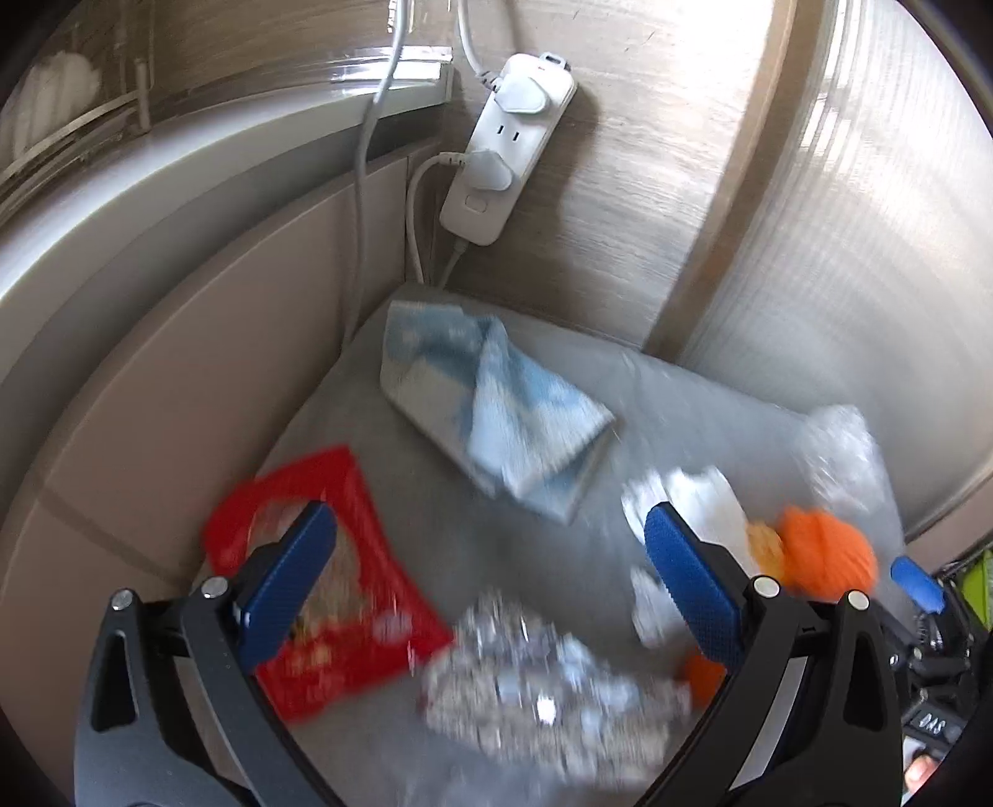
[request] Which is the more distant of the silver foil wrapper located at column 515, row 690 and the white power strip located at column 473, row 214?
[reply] Comparing the white power strip located at column 473, row 214 and the silver foil wrapper located at column 515, row 690, the more distant object is the white power strip.
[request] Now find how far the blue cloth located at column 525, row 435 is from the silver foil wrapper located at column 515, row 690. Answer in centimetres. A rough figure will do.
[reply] The silver foil wrapper located at column 515, row 690 and the blue cloth located at column 525, row 435 are 12 cm apart.
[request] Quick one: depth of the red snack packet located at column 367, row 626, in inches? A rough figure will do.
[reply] In camera coordinates, the red snack packet located at column 367, row 626 has a depth of 5 in.
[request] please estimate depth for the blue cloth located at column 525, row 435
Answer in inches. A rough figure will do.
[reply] The estimated depth of the blue cloth located at column 525, row 435 from the camera is 7 in.
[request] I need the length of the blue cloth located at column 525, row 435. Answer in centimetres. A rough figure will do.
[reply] The estimate for the length of the blue cloth located at column 525, row 435 is 14 cm.
